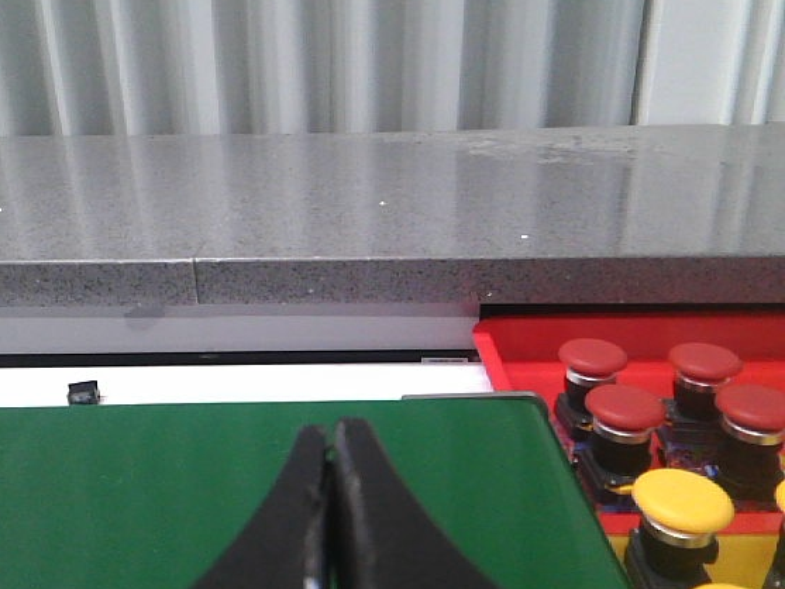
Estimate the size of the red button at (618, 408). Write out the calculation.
Real span ≈ 3.8 cm
Opposite edges: (586, 408), (664, 408)
Span in pixels = 664 - 586 = 78 px
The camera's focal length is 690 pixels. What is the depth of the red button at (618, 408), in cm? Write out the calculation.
Distance from the camera = focal length * real span / span in pixels = 690 * 3.8 / 78 = 33.6 cm
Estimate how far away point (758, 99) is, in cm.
103.7
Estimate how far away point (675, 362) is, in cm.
40.9
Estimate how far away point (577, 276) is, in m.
0.520
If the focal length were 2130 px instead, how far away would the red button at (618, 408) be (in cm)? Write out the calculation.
Distance from the camera = focal length * real span / span in pixels = 2130 * 3.8 / 78 = 103.8 cm
